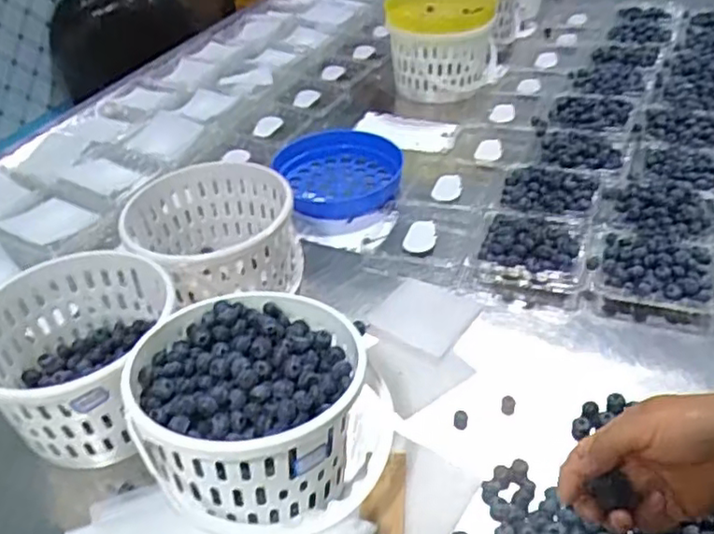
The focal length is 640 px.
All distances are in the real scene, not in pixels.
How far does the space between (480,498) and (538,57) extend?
3.109 ft

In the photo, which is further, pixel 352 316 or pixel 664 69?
pixel 664 69

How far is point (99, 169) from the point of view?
0.963 m

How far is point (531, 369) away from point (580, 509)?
211 mm

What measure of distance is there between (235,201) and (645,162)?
54.6 cm

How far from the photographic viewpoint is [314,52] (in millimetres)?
1289

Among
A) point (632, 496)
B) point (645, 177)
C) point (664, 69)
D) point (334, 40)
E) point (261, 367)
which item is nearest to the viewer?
point (632, 496)

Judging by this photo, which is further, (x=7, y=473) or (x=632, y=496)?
(x=7, y=473)

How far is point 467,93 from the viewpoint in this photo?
109.6 centimetres

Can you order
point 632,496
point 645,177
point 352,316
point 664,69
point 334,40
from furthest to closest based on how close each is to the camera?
point 334,40, point 664,69, point 645,177, point 352,316, point 632,496

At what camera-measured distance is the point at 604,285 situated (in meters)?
0.685

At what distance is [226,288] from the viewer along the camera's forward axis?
2.164ft

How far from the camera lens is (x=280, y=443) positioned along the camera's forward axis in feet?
1.371

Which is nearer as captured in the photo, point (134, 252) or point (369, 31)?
point (134, 252)

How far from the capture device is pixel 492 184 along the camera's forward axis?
86.1cm

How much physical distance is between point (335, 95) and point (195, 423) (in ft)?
2.765

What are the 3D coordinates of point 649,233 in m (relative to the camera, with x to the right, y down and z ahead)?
(0.334, -0.038, 0.732)

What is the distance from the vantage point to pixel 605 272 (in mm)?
698

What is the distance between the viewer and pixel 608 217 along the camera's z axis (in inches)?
30.67

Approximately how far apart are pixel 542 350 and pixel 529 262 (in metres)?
0.107

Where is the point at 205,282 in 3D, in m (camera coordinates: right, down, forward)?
(-0.151, 0.015, 0.636)

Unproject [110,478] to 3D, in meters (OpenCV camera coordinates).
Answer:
(-0.226, 0.195, 0.590)

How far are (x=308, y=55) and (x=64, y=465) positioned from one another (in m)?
0.939
